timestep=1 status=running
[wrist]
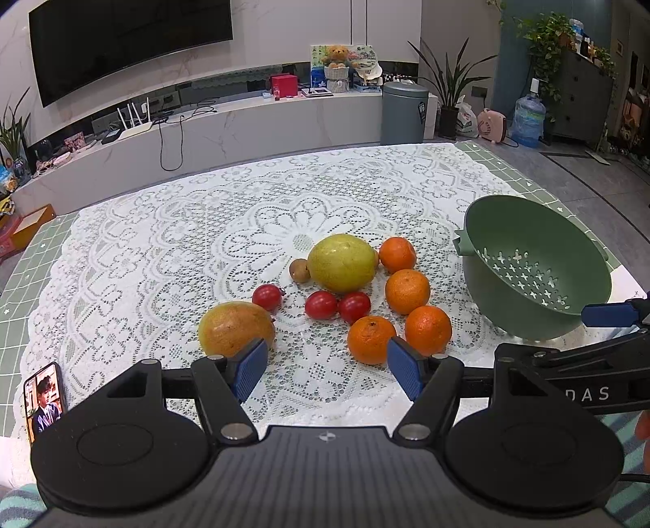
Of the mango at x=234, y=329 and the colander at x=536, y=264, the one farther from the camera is the colander.
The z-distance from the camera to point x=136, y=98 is 1.3 meters.
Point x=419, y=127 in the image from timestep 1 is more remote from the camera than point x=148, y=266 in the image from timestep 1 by 1.1 meters.
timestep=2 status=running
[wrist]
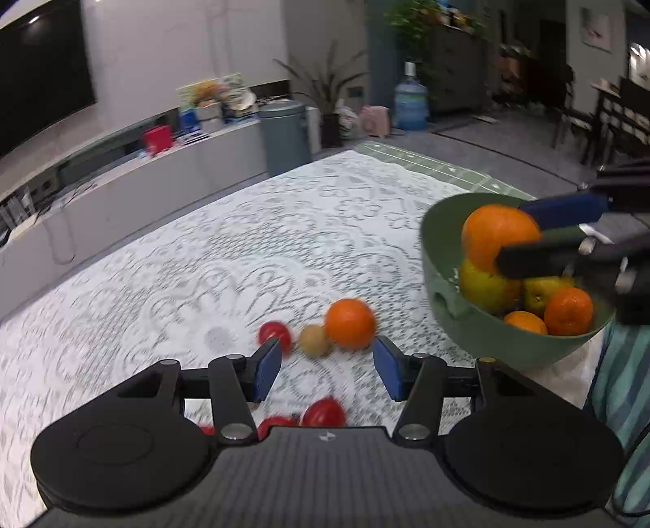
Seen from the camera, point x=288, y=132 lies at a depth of 1.4 meters.
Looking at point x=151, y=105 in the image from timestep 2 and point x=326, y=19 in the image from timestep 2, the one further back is point x=326, y=19 in the image from timestep 2.
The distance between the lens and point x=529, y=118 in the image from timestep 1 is 1.7 meters.
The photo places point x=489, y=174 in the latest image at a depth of 1.5 meters.
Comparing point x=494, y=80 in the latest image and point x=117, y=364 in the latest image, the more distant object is point x=494, y=80 in the latest image.
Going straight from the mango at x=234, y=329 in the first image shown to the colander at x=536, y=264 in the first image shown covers 0.4 meters.
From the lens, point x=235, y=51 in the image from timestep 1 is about 1.3 meters away.
